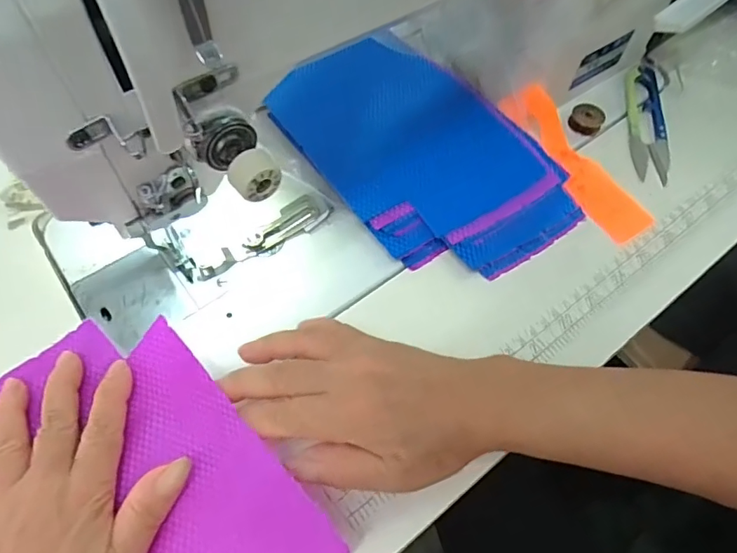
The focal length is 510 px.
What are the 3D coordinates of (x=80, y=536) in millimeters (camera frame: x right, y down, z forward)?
(-125, 113, 221)

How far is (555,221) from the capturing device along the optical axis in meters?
0.34

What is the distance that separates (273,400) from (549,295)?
0.18m

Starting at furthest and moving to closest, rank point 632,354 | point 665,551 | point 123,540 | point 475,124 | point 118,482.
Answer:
point 665,551
point 632,354
point 475,124
point 118,482
point 123,540

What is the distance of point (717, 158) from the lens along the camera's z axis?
1.232 feet

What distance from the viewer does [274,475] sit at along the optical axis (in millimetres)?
235

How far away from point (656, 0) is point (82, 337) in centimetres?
45.7

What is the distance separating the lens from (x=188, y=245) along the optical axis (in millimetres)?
336

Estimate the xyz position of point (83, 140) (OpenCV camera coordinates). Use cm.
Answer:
(-10.2, -4.9, 18.2)

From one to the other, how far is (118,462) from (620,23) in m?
0.43

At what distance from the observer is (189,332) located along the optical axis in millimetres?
300

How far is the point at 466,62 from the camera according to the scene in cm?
37.9

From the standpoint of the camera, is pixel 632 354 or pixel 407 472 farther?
pixel 632 354

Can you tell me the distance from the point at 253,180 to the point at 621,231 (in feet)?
0.85

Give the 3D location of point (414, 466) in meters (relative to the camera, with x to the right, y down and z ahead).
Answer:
(0.021, 0.086, 0.230)

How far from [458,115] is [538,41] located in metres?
0.07

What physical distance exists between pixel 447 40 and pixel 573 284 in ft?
0.70

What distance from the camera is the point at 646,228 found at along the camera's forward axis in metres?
0.35

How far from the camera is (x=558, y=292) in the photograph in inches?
12.69

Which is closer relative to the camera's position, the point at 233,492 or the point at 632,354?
the point at 233,492

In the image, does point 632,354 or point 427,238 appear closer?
point 427,238

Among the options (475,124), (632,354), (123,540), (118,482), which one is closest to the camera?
(123,540)

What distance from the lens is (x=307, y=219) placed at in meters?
0.34
